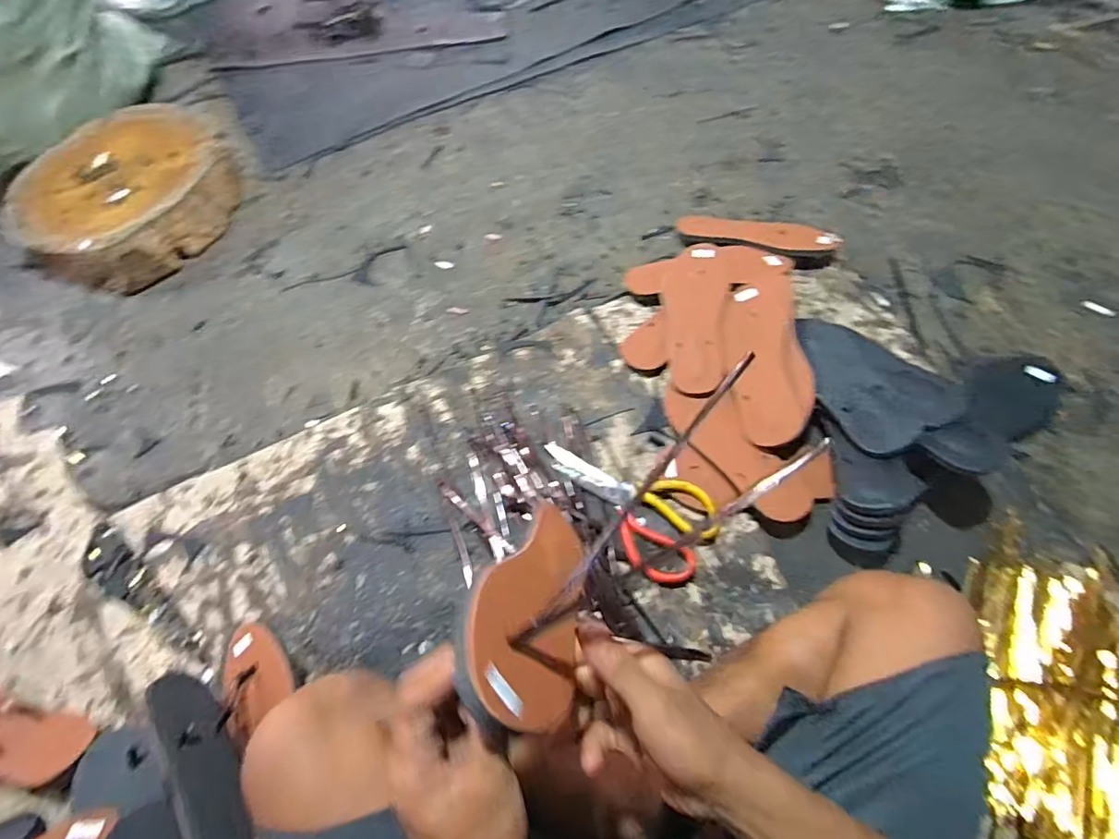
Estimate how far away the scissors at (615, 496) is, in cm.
69.0
